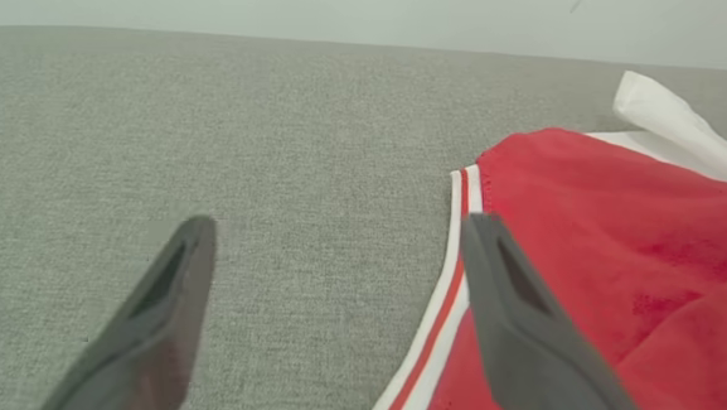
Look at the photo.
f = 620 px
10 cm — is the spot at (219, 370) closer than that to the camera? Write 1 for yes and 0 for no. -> 0
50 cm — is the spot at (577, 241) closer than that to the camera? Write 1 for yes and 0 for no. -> 1
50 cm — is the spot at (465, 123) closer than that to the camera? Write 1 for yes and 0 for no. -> 1
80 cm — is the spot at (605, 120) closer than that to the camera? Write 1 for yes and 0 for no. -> 1
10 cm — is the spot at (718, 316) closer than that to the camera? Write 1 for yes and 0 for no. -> 0
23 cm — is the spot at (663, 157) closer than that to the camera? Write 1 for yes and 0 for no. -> 0
